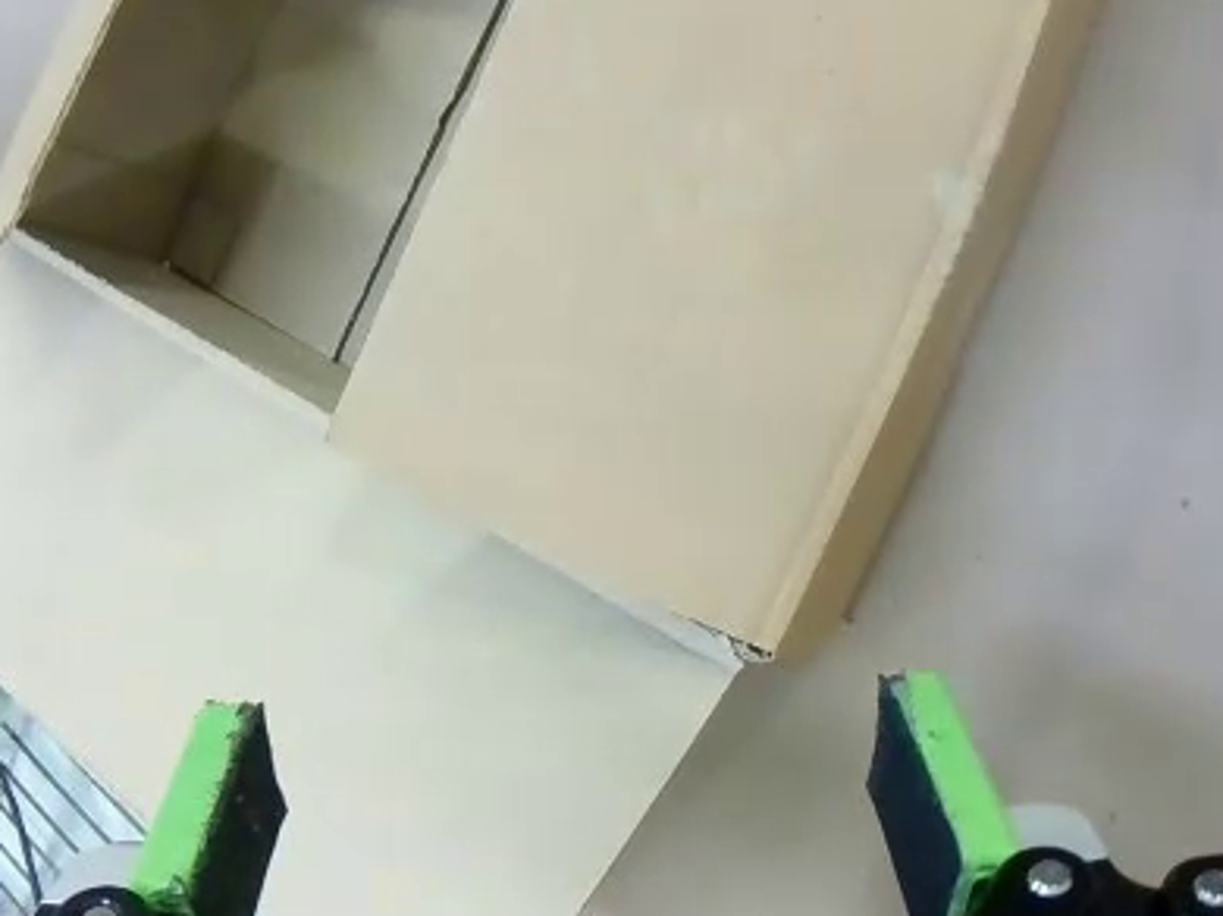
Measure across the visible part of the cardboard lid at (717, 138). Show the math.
Actual size ≈ 12.2 cm
Opposite edges: (497, 43), (958, 243)
Apparent size = √((958 − 497)² + (243 − 43)²) = 503 px
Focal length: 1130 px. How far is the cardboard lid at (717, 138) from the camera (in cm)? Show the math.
Depth = focal length × actual size / apparent size = 1130 × 12.2 / 503 = 27.4 cm
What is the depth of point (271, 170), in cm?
49.4
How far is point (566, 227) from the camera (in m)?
0.268
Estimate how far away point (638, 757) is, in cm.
26.8
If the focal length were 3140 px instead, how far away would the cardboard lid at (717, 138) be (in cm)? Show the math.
Depth = focal length × actual size / apparent size = 3140 × 12.2 / 503 = 76.2 cm
